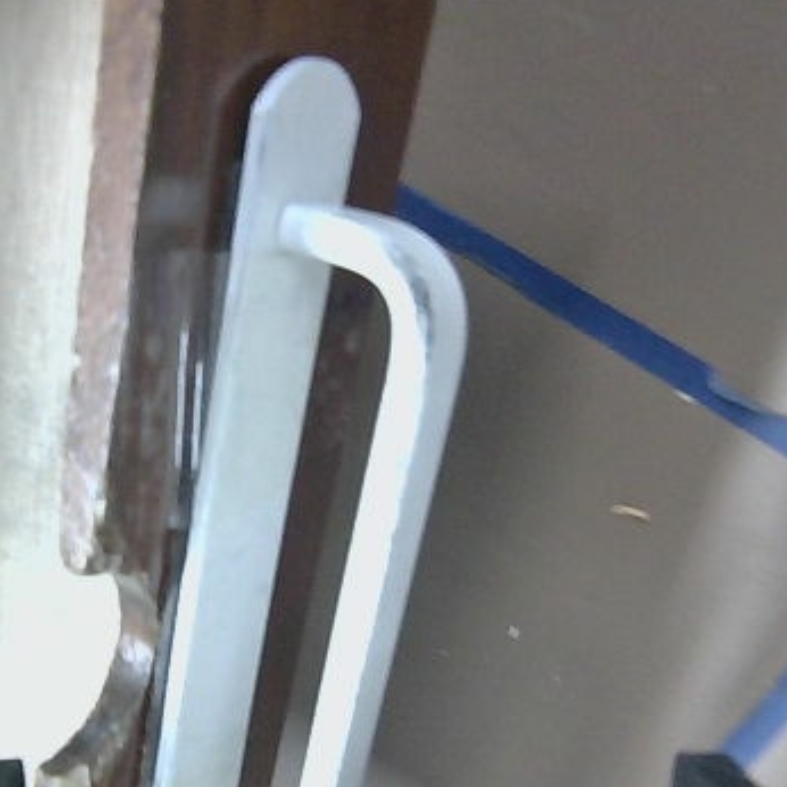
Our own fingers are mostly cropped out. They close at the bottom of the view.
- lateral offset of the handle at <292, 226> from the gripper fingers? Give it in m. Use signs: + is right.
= -0.008
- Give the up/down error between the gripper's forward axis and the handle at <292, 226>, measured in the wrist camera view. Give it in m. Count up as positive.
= 0.080
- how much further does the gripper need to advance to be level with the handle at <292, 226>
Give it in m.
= 0.019
